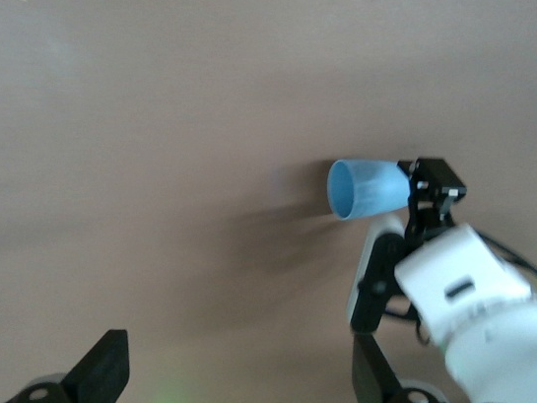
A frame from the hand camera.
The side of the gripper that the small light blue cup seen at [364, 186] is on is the right.
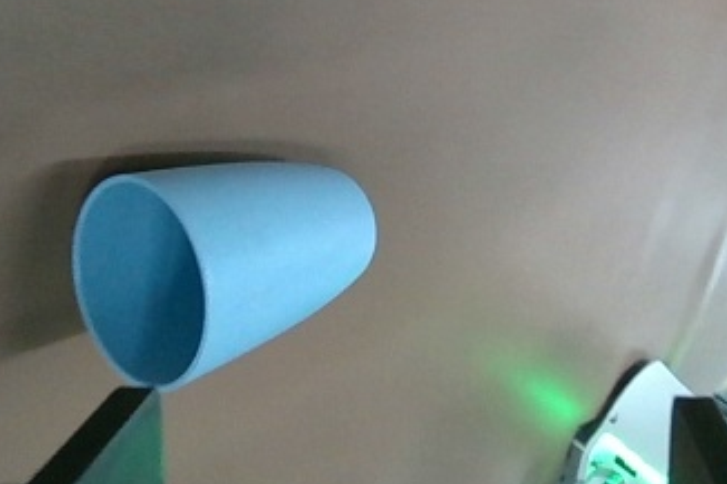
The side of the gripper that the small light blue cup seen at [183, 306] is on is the left.
